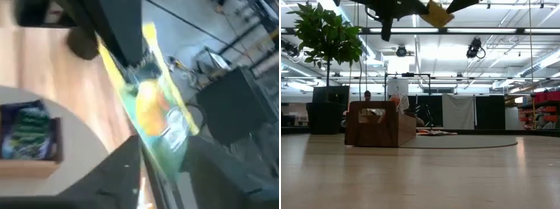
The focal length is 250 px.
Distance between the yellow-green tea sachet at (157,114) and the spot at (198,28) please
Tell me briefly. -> Roughly 13.6 ft.
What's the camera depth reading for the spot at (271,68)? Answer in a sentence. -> It's about 9.0 ft away.
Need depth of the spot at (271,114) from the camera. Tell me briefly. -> Maybe 7.3 ft.
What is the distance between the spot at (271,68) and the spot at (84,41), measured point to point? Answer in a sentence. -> I get 9.1 ft.
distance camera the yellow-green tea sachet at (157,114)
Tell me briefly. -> Approximately 0.4 ft.
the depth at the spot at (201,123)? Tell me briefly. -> 7.8 ft, roughly.
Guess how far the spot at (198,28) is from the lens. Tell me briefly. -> Estimated at 13.0 ft.
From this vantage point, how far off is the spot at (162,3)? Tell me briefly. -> Estimated at 11.7 ft.
